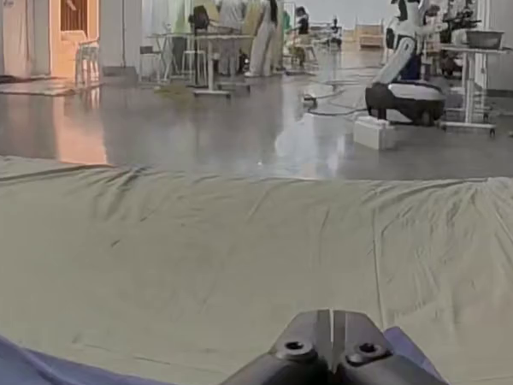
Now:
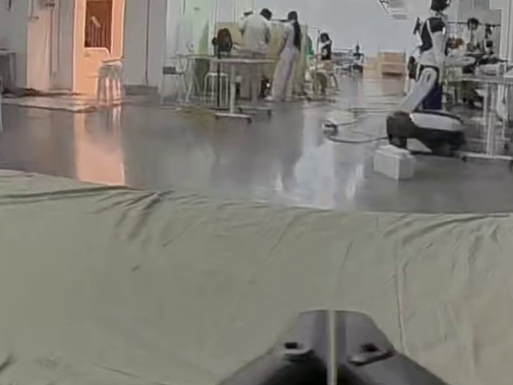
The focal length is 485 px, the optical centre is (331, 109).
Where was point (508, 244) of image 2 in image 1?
[486, 208]
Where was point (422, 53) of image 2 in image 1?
[400, 24]
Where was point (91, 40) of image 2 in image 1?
[67, 23]
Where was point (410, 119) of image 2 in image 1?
[389, 90]
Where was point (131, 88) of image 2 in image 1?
[108, 69]
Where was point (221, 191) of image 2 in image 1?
[201, 168]
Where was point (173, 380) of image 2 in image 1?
[153, 353]
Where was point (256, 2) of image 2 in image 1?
out of view
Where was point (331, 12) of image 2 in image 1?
out of view
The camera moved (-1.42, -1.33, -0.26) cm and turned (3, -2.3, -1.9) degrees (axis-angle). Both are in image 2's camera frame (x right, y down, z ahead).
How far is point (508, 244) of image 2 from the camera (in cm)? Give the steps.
In image 1: (486, 208)
Lens distortion: too large to triangulate
Depth by eye ≈ 101.9 cm
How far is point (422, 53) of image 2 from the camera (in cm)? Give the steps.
In image 1: (400, 24)
Lens distortion: small
With the camera's turn undone = (400, 24) rotated by (-3, 2.3, 1.9) degrees = (422, 52)
Disparity in y = 52 − 53 = -1 px, too small to triangulate
Depth by eye ≈ 432.2 cm
